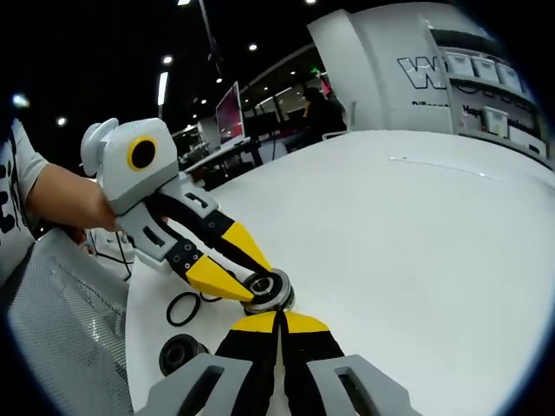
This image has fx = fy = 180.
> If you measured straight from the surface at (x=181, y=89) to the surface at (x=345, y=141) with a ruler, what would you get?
Around 370.9 centimetres.
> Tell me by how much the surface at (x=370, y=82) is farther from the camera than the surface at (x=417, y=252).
Around 136.2 centimetres.
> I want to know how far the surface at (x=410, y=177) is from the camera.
Around 25.4 centimetres.
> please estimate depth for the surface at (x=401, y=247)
Around 14.2 centimetres.
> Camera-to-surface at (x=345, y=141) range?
Around 68.2 centimetres.
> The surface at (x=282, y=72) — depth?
Around 296.9 centimetres.
